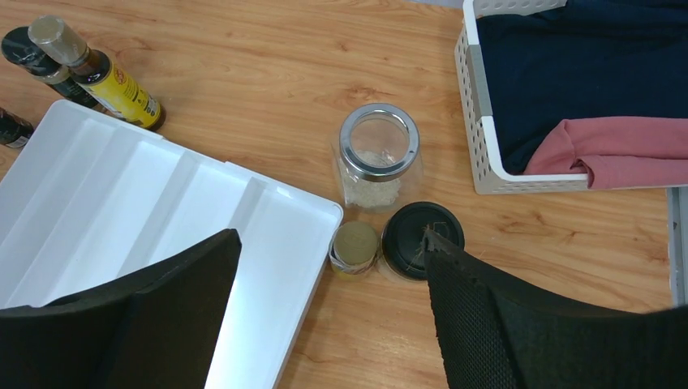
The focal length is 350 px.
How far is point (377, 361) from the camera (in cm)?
34.8
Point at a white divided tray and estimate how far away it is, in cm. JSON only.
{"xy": [115, 198], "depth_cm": 38.9}
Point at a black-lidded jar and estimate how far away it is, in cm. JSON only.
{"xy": [22, 53], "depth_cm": 32.2}
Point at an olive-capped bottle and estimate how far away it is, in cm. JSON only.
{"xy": [99, 74], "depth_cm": 31.7}
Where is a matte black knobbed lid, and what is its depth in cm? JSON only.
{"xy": [423, 215], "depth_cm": 27.6}
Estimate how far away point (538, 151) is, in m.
0.330
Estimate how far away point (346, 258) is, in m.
0.232
